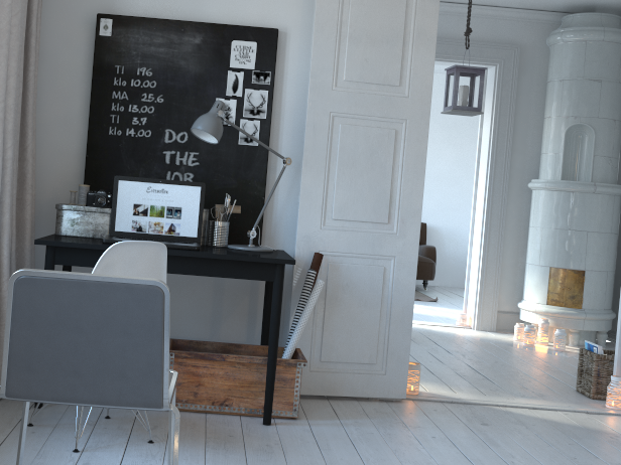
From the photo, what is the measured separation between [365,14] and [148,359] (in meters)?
2.77

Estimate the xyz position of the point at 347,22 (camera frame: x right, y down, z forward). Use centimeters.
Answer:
(19, -108, 460)

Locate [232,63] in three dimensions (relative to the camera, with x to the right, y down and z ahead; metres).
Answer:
(-0.41, -0.88, 4.63)

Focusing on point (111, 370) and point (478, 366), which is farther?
point (478, 366)

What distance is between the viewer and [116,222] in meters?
4.28

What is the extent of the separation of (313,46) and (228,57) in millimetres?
448

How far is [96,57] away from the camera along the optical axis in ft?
14.9

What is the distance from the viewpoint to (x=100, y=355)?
2353mm

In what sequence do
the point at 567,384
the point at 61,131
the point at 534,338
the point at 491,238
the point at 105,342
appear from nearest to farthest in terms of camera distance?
the point at 105,342 → the point at 61,131 → the point at 567,384 → the point at 534,338 → the point at 491,238

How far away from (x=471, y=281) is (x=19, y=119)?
498 centimetres

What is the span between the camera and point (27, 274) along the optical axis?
7.46 feet

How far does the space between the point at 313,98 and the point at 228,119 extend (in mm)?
456

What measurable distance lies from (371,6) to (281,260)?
59.3 inches

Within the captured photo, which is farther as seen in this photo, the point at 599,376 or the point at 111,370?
the point at 599,376

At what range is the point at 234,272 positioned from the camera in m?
4.02

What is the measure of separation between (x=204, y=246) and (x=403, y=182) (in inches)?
43.7

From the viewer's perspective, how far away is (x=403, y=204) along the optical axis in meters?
4.73

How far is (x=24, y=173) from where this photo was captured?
4.27m

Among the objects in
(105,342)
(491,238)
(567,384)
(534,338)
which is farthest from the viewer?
(491,238)

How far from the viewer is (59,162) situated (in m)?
4.61

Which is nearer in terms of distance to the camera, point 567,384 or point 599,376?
point 599,376

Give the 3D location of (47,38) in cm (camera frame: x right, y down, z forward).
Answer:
(-138, -102, 457)

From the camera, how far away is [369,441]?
396cm
